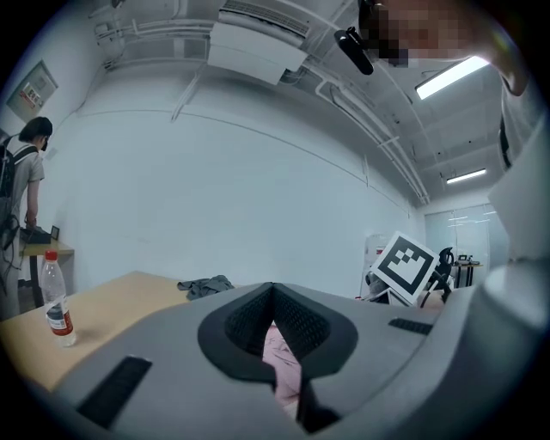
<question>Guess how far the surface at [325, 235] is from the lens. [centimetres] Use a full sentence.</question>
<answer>The surface at [325, 235] lies at roughly 135.0 cm from the camera.</answer>
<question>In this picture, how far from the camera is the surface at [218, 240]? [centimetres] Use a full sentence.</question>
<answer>The surface at [218, 240] has a depth from the camera of 94.7 cm.</answer>
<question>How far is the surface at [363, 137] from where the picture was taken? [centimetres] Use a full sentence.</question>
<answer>The estimated depth of the surface at [363, 137] from the camera is 212.5 cm.</answer>
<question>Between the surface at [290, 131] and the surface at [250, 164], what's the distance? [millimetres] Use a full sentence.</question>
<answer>From the surface at [290, 131] to the surface at [250, 164] it is 717 mm.</answer>
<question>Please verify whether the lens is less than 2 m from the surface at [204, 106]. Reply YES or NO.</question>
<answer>YES.</answer>
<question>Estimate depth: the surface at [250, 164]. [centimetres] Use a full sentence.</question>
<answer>From where the picture was taken, the surface at [250, 164] is about 111.1 cm away.</answer>
